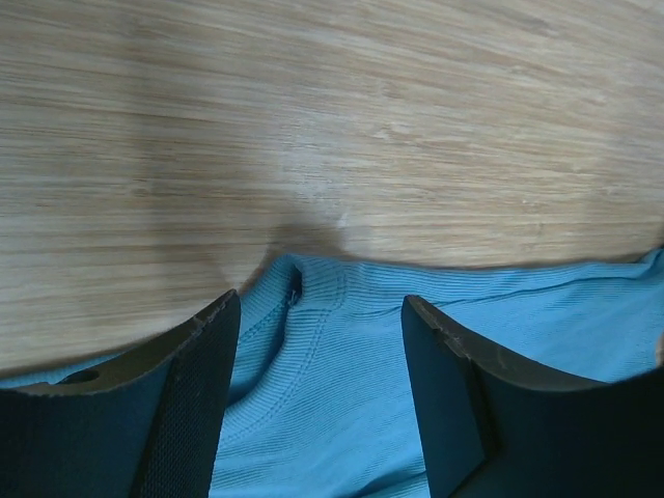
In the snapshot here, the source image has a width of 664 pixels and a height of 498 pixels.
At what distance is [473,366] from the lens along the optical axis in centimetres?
8.1

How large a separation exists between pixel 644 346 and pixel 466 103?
294mm

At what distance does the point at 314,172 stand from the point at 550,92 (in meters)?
0.120

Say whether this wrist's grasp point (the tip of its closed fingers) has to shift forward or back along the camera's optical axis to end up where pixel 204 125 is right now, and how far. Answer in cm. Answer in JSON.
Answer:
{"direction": "back", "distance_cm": 2.0}

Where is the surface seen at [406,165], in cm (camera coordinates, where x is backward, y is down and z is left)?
(-16.7, -3.5, -3.0)

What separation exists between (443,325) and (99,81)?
117 millimetres

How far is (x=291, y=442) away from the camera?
18.5 cm

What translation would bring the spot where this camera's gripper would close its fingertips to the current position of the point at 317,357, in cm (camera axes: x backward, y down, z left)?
(-2.6, 2.7, 0.3)

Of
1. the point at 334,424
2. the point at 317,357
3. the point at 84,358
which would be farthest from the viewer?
the point at 334,424

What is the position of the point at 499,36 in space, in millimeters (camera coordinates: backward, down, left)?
(-163, -87, -67)

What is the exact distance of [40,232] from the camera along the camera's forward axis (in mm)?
121

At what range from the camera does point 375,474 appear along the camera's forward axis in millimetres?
234

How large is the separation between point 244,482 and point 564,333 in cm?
21.7

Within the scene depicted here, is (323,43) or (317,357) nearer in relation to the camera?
(323,43)

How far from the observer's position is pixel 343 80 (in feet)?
0.468

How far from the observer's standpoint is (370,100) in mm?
150

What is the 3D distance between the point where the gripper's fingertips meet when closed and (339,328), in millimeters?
31

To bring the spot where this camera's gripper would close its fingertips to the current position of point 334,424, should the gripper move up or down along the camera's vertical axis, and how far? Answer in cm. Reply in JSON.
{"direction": "down", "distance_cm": 6.7}

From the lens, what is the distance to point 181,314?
15.1 centimetres

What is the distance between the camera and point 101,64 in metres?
0.111

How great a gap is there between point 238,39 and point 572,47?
0.494 feet

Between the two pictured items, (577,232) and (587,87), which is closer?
(587,87)

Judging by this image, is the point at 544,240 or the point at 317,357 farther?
the point at 544,240

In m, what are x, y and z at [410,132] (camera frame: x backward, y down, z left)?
(-0.162, -0.047, -0.031)

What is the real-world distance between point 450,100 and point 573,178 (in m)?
0.099

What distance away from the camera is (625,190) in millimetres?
240

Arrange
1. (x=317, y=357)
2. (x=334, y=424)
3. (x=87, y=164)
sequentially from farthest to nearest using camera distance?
(x=334, y=424)
(x=317, y=357)
(x=87, y=164)
